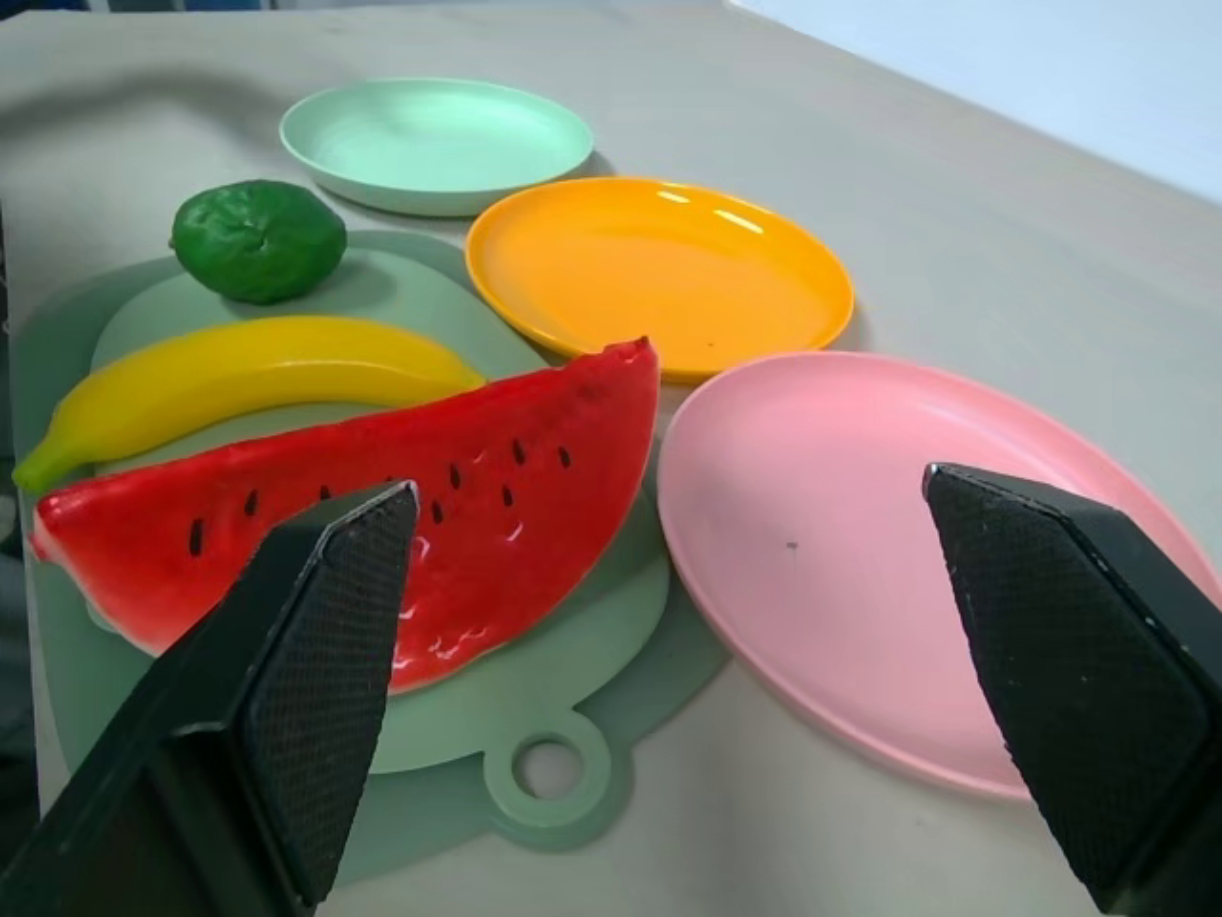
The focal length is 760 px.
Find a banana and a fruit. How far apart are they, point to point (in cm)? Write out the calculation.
Banana: pixel (205, 377), depth ~ 26.8 cm
Fruit: pixel (260, 243), depth ~ 31.9 cm
Gap across the image ~ 6.2 cm
Depth gap = 31.9 - 26.8 = 5.1 cm
Straight-line distance = sqrt(gap across the image**2 + depth gap**2) = sqrt(6.2**2 + 5.1**2) = 8.0 cm
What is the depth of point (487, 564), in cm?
20.9
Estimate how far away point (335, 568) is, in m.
0.073
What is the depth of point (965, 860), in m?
0.194
